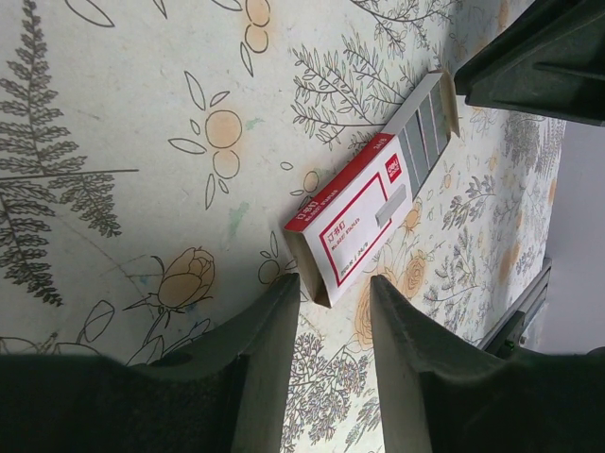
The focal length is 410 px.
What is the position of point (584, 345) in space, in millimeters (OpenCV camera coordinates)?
(472, 201, 633)

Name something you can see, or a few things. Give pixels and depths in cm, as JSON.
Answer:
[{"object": "red-and-white box", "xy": [354, 222], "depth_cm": 15.5}, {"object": "staples", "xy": [423, 132], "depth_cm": 19.0}]

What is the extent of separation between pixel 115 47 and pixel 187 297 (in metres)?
0.066

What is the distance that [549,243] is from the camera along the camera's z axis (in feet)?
2.104

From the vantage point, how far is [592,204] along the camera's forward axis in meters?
0.587

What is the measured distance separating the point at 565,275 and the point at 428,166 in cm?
58.1

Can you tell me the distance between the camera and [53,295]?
0.306 feet

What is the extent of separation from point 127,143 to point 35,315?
0.042m

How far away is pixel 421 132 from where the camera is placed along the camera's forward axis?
189 millimetres

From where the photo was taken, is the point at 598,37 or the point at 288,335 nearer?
the point at 288,335

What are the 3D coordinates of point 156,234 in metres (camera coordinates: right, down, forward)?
(-0.037, 0.002, 0.109)

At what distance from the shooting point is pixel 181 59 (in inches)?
4.15

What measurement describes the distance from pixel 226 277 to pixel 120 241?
0.117ft

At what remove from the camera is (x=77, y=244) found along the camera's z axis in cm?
9.5

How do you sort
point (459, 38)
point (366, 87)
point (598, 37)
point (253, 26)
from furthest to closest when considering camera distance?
point (459, 38) → point (598, 37) → point (366, 87) → point (253, 26)

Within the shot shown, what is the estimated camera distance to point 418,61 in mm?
194

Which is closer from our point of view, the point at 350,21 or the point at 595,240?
the point at 350,21

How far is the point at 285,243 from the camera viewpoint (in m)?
0.146
